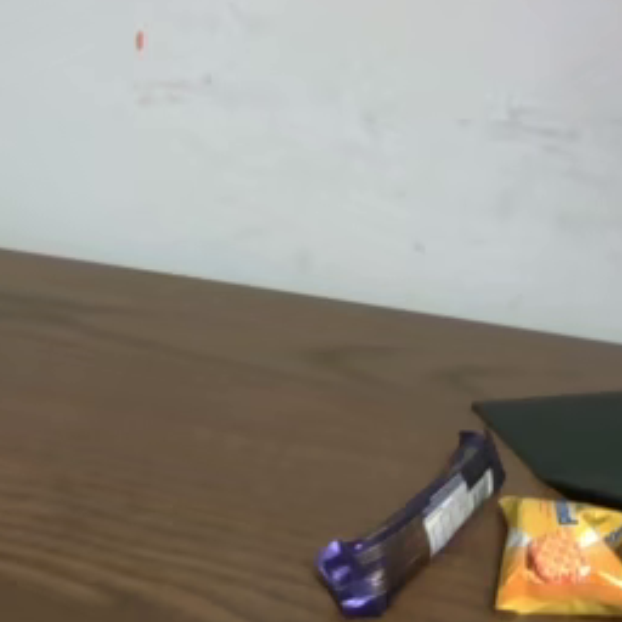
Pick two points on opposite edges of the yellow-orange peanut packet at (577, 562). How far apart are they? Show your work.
Real size: about 5.2 cm
Endpoints: (576, 614), (579, 502)
Size in the image = sqrt((579 - 576)^2 + (614 - 502)^2) = 112 px
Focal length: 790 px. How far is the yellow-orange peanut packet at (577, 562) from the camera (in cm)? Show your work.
Depth = focal length * real size / size in the image = 790 * 5.2 / 112 = 36.7 cm
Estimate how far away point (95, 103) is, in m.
0.60
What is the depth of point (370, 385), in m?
0.51
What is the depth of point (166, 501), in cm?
38.8
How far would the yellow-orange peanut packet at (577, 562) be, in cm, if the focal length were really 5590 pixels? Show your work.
Depth = focal length * real size / size in the image = 5590 * 5.2 / 112 = 259.5 cm
